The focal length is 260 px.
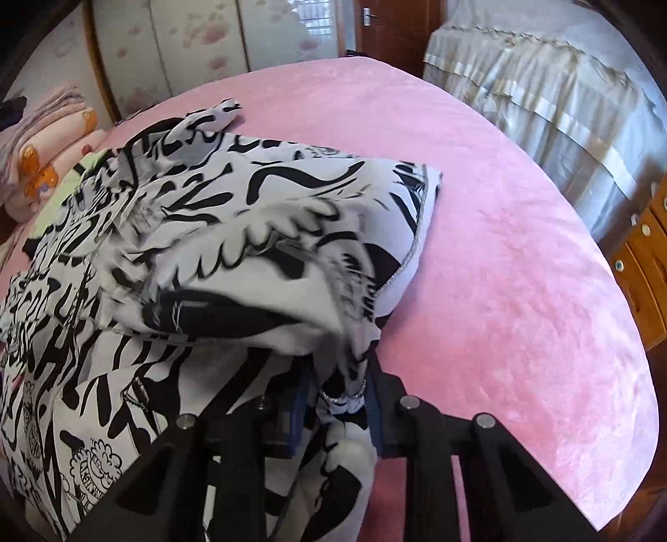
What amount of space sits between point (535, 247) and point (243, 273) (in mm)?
239

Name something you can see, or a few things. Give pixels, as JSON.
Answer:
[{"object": "black-and-white jacket", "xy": [259, 234]}]

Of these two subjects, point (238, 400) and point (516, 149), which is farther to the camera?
point (516, 149)

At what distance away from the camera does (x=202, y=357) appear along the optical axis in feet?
0.46

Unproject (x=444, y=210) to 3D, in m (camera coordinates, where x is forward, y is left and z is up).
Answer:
(0.206, -0.098, 0.068)

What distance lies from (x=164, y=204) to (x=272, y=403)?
29.9cm

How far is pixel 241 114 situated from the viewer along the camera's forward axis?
16.35 inches

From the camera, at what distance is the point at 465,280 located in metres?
0.17

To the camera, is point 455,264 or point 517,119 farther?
point 517,119

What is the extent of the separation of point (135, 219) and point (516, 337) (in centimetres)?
42.2

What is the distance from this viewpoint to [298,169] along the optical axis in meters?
0.23

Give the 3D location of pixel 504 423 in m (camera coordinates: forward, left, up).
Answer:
(0.108, -0.099, -0.080)

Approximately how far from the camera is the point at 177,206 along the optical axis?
9.70 inches

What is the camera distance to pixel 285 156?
259 mm

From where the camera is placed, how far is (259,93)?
52.8 centimetres

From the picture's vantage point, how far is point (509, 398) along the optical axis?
0.12m

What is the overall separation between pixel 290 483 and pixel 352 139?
13.75 inches

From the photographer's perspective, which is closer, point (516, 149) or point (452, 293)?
point (452, 293)
